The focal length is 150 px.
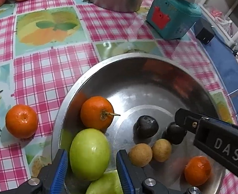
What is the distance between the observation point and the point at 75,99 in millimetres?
148

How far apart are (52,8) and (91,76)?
7.97 inches

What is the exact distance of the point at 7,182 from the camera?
11.5 cm

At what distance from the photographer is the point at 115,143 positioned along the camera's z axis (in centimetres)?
16.9

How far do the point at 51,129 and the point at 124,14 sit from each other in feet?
0.851

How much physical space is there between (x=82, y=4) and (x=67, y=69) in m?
0.176

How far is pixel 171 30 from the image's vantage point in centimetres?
25.6

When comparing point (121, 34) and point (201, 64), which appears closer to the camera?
point (121, 34)

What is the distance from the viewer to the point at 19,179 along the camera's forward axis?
0.121 metres

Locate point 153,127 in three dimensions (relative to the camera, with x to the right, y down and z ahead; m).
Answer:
(0.040, 0.034, 0.169)

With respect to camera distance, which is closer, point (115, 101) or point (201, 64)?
point (115, 101)

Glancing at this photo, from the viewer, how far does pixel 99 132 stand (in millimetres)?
141

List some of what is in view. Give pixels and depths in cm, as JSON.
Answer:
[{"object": "green apple", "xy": [105, 193], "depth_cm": 11.4}, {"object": "steel bowl", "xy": [149, 67], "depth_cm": 20.2}, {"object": "teal box", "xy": [171, 15], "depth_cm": 23.0}]

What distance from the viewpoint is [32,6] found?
0.236 metres

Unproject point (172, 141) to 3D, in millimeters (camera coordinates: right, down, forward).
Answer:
(69, 53, 178)

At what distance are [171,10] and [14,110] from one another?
0.905 feet

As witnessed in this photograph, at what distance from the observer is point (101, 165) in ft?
0.406

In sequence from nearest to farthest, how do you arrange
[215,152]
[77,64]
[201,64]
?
[215,152] < [77,64] < [201,64]
